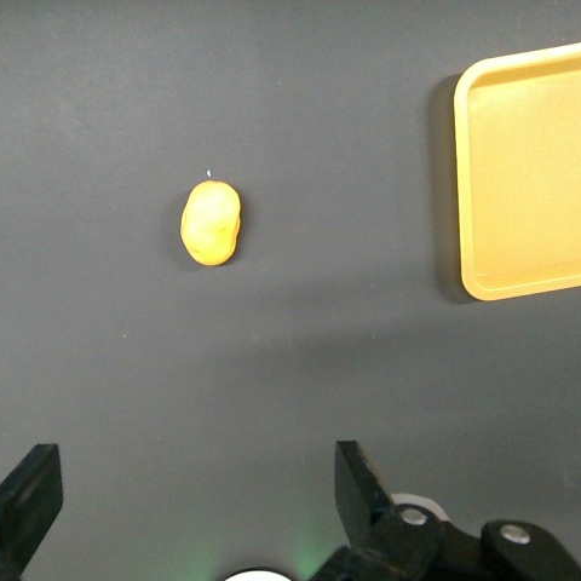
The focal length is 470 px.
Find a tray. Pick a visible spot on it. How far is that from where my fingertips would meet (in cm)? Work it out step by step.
Where the fingertips would meet: pixel (199, 473), depth ≈ 16.4 cm
Tray: pixel (533, 111), depth ≈ 51.6 cm
Ahead = object depth - fingertip depth = 51.6 - 16.4 = 35.2 cm
Right of the fingertips ≈ 34.8 cm
Down from the fingertips ≈ -26.6 cm
Straight-line distance = √(ahead² + right² + down²) = √(35.2² + 34.8² + (-26.6)²) = 56.2 cm
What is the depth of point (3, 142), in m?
0.51
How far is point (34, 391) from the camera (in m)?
0.58
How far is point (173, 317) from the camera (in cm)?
56.5
